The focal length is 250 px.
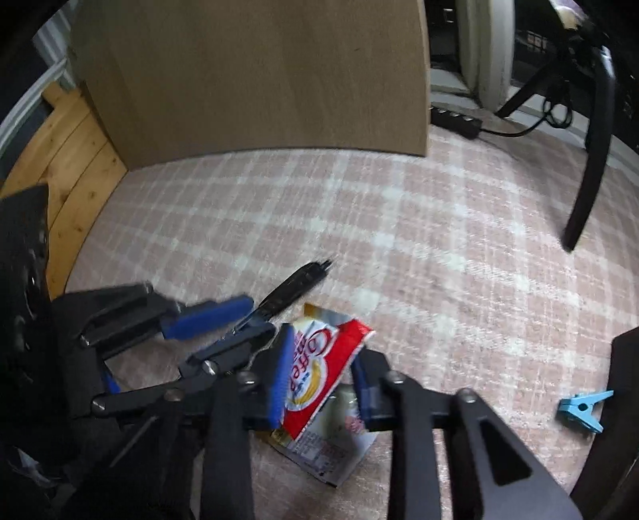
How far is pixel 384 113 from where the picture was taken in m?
0.161

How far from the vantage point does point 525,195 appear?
151 millimetres

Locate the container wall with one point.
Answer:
(627, 360)

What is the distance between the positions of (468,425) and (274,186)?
234mm

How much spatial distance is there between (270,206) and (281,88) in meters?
0.111

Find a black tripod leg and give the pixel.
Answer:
[591, 180]

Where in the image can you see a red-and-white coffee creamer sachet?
[320, 368]

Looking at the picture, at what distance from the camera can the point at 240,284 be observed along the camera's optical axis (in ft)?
0.619

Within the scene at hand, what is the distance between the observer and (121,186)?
0.410 meters

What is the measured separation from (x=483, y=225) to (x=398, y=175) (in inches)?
3.26

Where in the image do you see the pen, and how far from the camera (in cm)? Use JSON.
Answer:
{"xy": [296, 286], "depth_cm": 16.1}

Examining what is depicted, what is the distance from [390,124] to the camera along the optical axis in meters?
0.168

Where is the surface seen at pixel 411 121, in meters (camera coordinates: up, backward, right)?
(0.113, -0.158, 0.071)

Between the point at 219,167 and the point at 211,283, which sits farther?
the point at 219,167

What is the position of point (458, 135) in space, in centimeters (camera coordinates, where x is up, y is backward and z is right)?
(13.5, -19.8, 14.2)

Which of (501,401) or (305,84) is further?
(305,84)

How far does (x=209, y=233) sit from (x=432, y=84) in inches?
12.43

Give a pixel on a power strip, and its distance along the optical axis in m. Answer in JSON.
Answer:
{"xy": [455, 118], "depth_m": 0.192}

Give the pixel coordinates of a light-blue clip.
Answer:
(581,408)

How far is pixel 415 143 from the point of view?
172mm

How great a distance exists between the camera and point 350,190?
0.655 ft

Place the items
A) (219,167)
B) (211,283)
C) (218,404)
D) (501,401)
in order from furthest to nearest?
1. (219,167)
2. (211,283)
3. (501,401)
4. (218,404)

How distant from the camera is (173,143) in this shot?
0.279 metres
